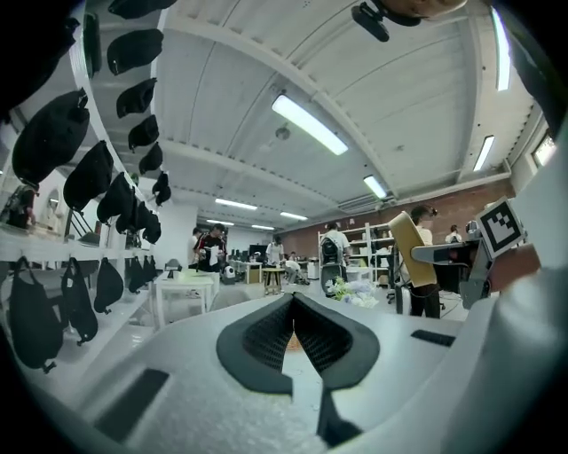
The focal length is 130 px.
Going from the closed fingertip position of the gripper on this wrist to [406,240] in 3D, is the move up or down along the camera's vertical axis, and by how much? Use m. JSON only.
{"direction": "up", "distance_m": 0.026}

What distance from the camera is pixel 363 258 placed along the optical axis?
3.770 m

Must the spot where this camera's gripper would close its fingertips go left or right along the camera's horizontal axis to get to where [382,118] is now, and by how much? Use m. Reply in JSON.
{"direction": "right", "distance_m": 1.350}

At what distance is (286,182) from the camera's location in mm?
3169

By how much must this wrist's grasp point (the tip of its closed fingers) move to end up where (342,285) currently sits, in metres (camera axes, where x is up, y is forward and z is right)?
(-0.160, 0.338, 0.190)

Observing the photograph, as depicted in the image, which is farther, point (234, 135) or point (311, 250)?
point (311, 250)

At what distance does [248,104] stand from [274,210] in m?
3.795

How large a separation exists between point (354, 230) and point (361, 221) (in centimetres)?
52.0

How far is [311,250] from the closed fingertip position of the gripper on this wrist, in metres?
5.226

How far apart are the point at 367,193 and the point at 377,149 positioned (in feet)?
6.432

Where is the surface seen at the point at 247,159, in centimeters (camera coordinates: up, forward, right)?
(134.3, 243.2, -80.4)

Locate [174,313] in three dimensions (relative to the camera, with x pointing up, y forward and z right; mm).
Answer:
(-1431, 1586, -1867)

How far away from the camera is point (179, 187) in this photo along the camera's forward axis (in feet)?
10.505

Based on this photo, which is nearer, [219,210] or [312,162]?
[312,162]

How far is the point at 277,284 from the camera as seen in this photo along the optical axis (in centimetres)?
343.7

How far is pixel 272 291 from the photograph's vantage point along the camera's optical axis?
3.243m

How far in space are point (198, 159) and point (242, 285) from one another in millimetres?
3851

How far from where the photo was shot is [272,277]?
343.0 centimetres

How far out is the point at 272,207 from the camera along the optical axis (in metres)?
4.941

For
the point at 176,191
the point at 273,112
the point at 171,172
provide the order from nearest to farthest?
the point at 273,112 → the point at 171,172 → the point at 176,191

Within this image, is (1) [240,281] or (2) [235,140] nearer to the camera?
(2) [235,140]

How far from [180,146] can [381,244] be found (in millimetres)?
5246

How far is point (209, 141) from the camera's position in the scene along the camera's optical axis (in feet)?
6.147

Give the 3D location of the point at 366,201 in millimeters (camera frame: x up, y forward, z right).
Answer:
(785, 3804, 2433)

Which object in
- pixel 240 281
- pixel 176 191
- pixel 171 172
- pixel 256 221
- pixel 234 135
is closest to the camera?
pixel 234 135

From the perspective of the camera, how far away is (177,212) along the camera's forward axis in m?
4.061

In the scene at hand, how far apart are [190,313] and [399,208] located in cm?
561.0
